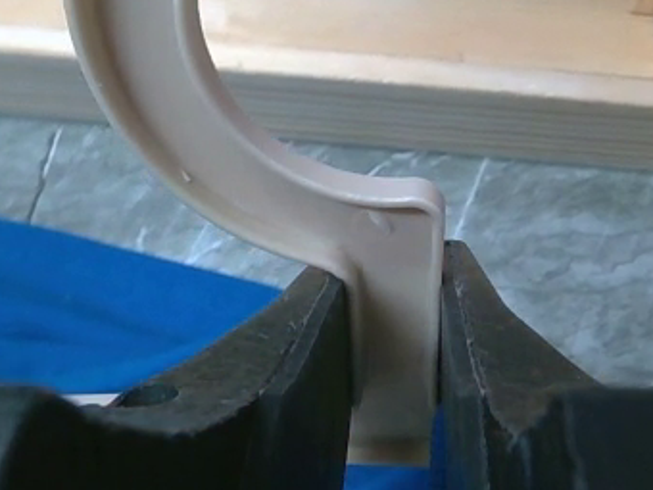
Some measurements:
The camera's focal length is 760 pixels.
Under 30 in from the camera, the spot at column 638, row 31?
Yep.
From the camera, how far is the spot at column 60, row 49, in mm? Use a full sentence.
Looking through the camera, the spot at column 60, row 49 is about 338 mm away.
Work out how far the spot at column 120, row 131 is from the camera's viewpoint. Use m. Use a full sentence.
The camera sees the spot at column 120, row 131 at a depth of 0.106 m.
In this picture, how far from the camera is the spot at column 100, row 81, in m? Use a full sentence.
In this image, the depth of the spot at column 100, row 81 is roughly 0.102 m.
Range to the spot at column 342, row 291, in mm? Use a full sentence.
The z-distance from the camera to the spot at column 342, row 291 is 118 mm.
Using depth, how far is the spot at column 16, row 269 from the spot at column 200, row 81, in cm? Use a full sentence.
The spot at column 16, row 269 and the spot at column 200, row 81 sit about 27.6 cm from each other.
